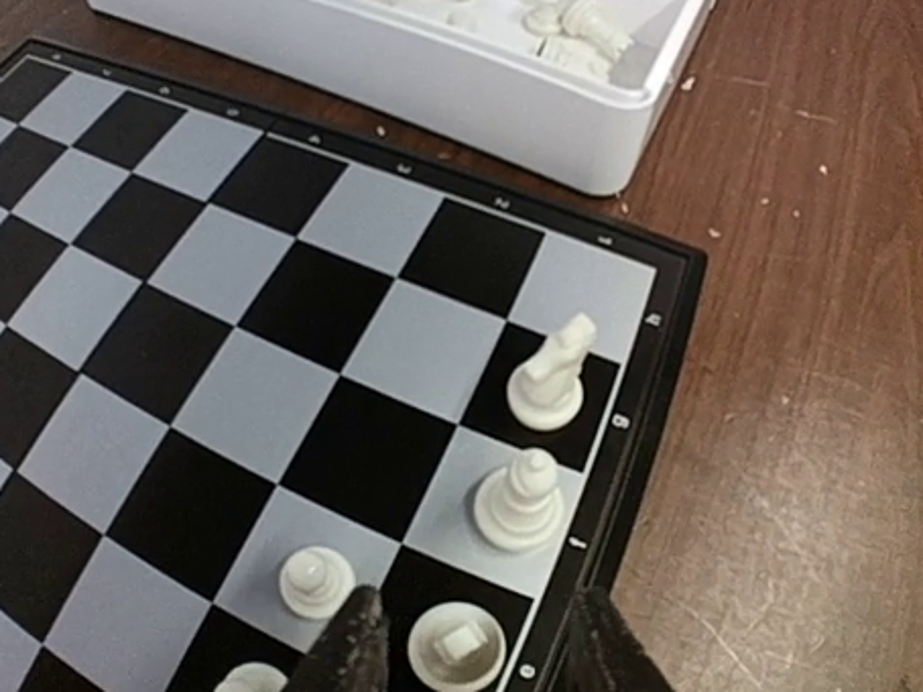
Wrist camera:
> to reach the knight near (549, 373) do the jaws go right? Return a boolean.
True
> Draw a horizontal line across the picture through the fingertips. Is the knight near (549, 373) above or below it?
Above.
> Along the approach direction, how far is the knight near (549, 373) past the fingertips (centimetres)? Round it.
6 centimetres.
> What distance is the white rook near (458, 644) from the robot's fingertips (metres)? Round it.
0.04 metres.
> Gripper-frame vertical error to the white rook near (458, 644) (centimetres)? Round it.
Down by 4 centimetres.
